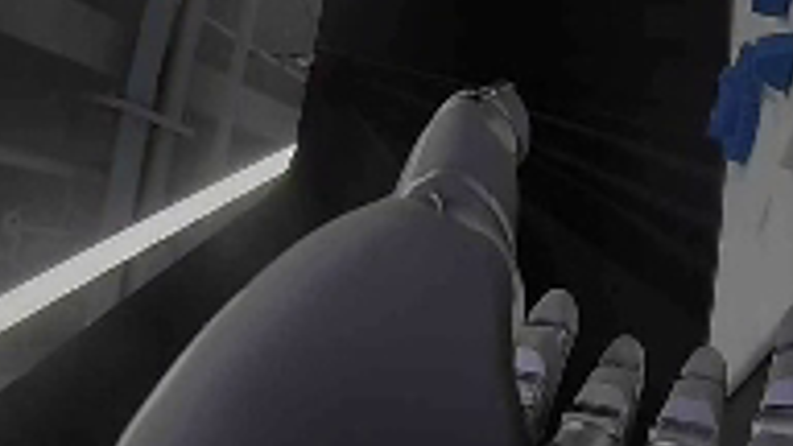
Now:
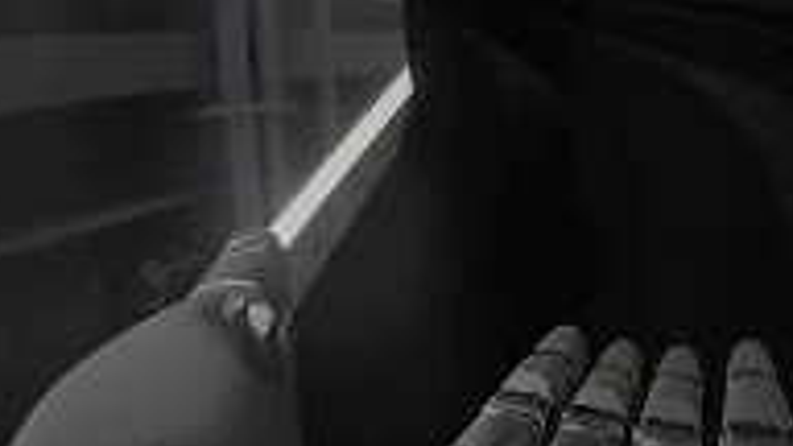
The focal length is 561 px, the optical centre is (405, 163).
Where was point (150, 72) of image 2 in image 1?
[68, 39]
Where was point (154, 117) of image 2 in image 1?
[59, 82]
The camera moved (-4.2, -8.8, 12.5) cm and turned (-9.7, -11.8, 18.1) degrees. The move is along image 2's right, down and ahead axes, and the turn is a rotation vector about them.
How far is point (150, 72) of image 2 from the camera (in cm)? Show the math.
In image 1: (68, 39)
Lens distortion: too large to triangulate
Depth ≈ 208.9 cm
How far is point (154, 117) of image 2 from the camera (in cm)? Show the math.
In image 1: (59, 82)
Lens distortion: too large to triangulate
Depth ≈ 213.6 cm
